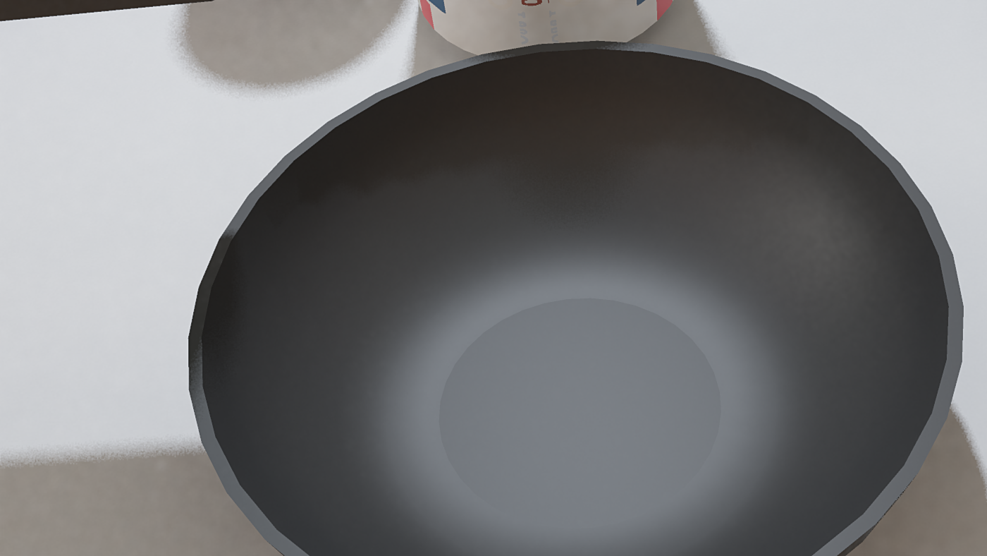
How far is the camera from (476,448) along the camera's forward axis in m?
0.364

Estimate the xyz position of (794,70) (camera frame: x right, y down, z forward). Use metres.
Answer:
(0.084, -0.058, 0.440)

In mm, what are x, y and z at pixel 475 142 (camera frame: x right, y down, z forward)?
(-5, -34, 398)

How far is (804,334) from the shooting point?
367 mm

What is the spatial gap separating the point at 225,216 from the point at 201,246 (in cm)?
1.2

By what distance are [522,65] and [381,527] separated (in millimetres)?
121

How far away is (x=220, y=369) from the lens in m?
0.346

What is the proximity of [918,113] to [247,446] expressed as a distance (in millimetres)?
204

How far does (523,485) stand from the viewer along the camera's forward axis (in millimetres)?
356

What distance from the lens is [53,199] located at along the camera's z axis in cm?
43.8

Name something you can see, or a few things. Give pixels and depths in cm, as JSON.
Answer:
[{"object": "bowl", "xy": [577, 318], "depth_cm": 38.5}]

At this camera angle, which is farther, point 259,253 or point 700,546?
point 259,253

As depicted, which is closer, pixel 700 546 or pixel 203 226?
pixel 700 546

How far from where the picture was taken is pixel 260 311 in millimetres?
365

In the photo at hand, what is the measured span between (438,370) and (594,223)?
5.6 centimetres

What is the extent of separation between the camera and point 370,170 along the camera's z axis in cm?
38.9

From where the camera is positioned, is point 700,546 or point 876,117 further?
point 876,117

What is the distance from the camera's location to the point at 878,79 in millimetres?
434
